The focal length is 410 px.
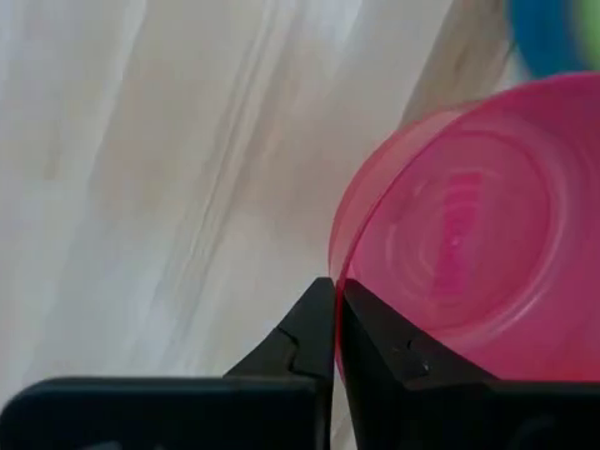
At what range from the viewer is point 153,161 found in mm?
201

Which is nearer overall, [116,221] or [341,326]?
[341,326]

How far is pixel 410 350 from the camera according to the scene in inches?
2.59

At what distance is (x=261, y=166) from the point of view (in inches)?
8.36

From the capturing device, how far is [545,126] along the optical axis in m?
0.132

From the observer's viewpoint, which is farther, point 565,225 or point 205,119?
point 205,119

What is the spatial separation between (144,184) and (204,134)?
0.128 ft

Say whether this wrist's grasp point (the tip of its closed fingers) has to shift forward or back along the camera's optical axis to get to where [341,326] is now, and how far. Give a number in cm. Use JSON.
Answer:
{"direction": "back", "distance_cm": 2.0}

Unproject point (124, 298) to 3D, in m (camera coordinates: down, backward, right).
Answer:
(0.039, -0.216, -0.094)

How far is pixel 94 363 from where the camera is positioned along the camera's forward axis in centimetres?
22.3

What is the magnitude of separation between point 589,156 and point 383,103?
0.105 meters

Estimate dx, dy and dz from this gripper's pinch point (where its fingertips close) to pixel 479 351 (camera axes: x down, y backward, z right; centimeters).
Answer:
(2.7, -4.0, 5.5)

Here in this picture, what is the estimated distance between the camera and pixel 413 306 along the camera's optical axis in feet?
0.486

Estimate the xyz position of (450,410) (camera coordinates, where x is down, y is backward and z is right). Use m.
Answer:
(0.019, -0.040, 0.015)

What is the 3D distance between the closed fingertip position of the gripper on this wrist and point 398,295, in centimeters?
4.5

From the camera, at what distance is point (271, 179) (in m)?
0.215

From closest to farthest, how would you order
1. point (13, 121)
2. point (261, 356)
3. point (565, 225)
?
1. point (261, 356)
2. point (565, 225)
3. point (13, 121)

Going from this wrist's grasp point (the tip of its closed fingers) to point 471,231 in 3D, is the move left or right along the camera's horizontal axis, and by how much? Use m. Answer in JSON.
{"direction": "right", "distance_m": 0.051}

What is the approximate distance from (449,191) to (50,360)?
21.9 cm

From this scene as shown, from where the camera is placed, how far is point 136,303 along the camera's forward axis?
0.219 m

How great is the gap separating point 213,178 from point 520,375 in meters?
0.161

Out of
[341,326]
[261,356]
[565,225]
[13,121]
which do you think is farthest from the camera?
[13,121]

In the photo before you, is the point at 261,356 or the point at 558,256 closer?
the point at 261,356

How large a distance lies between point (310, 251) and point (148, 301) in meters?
0.093

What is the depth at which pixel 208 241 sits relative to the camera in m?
0.218

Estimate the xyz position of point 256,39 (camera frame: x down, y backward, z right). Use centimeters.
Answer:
(-8.9, -19.5, -2.1)

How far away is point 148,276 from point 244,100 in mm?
105
